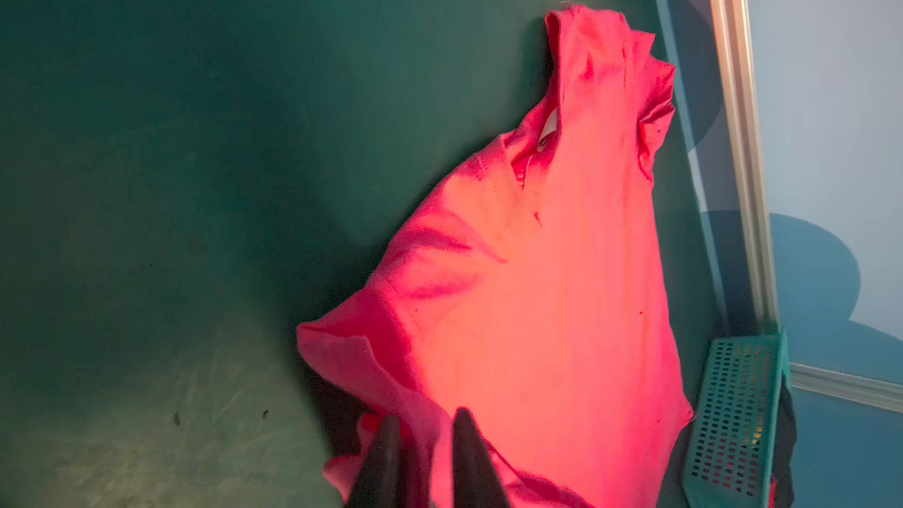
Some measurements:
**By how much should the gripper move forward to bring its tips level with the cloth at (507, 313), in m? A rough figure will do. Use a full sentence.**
Along the gripper's pointing direction, the cloth at (507, 313) lies ahead of the fingertips by 0.14 m.

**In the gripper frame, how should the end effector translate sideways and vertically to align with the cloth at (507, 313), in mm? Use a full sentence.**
Aligning the claw with the cloth at (507, 313) in the end effector's frame takes 63 mm to the right and 88 mm down.

